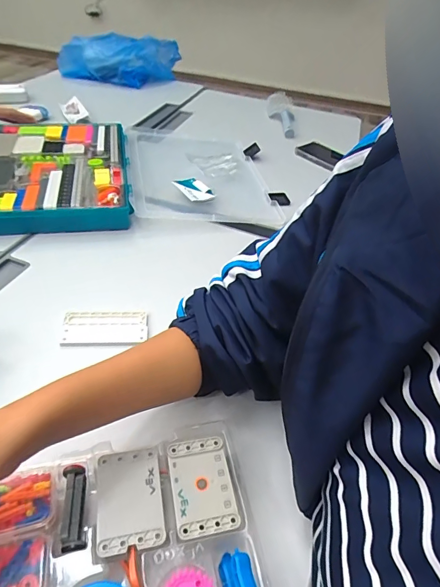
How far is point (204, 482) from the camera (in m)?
0.318
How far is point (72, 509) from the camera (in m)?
0.304
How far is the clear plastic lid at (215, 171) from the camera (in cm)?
77.0
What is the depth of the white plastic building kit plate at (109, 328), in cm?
47.3
